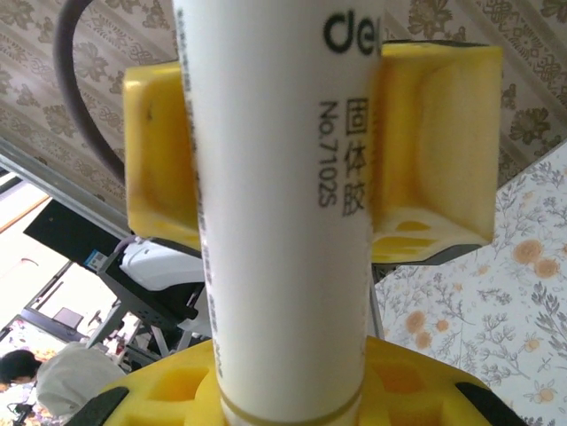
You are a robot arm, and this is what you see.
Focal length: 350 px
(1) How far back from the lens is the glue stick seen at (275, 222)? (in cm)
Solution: 3.9 cm
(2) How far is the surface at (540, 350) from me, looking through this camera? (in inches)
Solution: 15.8 in
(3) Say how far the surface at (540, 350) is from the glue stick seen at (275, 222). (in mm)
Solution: 498 mm
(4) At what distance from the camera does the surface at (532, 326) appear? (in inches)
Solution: 16.7 in
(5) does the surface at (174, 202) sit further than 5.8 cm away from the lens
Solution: no
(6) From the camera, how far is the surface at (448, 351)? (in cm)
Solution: 49.9 cm
